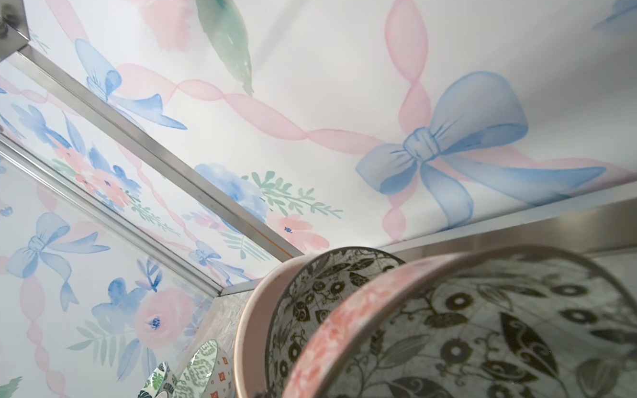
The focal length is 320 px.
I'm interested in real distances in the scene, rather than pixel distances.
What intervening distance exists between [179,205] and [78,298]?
348mm

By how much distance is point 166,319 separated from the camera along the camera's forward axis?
747 mm

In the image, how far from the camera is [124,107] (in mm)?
418

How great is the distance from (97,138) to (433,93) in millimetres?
518

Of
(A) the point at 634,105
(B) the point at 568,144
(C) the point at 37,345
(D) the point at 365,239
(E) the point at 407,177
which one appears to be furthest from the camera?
(C) the point at 37,345

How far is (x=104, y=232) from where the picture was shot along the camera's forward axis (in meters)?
0.719

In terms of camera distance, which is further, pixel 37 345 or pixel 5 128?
pixel 5 128

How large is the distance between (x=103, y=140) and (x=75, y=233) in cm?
31.4

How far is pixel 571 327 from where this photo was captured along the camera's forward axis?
0.103 metres

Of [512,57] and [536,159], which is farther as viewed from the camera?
[536,159]

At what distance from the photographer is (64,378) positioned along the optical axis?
59.1cm

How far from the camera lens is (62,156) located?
61.0 cm

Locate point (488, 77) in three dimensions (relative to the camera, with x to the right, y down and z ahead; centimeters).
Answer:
(11.1, -7.4, 23.5)

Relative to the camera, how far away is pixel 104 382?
63.0cm

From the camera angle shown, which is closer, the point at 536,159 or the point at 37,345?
the point at 536,159

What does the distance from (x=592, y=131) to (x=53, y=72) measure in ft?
1.151

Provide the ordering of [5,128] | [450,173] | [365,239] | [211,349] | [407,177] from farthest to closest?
1. [5,128]
2. [211,349]
3. [365,239]
4. [407,177]
5. [450,173]

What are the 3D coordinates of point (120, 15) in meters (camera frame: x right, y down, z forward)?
(-0.196, -0.170, 0.312)

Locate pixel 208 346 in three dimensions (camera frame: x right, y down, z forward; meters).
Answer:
(-0.164, 0.205, 0.448)

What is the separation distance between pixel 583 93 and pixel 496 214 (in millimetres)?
113

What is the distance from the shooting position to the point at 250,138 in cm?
36.6

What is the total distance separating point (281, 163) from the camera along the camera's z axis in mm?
377

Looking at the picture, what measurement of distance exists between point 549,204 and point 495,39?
0.137 m
